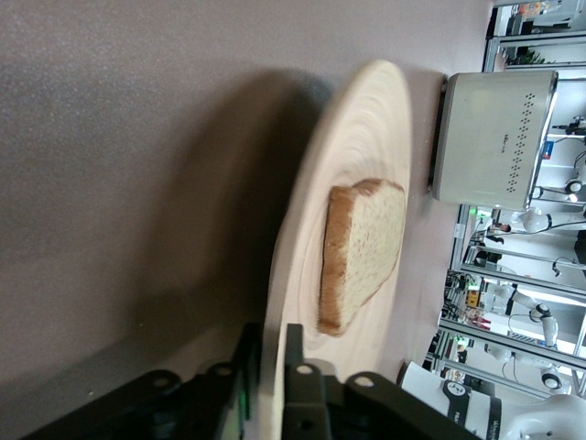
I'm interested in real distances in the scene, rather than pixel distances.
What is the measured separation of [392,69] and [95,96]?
0.590 ft

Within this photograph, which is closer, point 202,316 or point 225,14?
point 225,14

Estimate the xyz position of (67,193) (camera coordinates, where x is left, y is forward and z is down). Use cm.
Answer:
(7.8, 12.0, -1.0)

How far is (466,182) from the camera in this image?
67.3 cm

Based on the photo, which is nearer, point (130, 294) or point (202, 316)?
point (130, 294)

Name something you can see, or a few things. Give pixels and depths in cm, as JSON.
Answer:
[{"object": "bread", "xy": [362, 247], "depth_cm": 24.3}, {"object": "plate", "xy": [352, 146], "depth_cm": 22.8}]

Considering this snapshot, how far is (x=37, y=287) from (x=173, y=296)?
6.1 centimetres

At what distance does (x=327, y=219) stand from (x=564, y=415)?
806 mm

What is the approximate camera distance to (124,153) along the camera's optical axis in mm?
136

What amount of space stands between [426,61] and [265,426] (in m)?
0.54

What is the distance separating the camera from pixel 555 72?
0.58 meters

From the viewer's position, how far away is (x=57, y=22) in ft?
0.36

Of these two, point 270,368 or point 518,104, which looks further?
point 518,104

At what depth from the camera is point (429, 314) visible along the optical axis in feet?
3.68

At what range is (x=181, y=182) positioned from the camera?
0.16 m

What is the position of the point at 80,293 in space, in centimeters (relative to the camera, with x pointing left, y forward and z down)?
(7.9, 12.9, 2.6)

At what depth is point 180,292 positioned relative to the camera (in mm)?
173

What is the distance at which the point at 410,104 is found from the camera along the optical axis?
1.616 ft
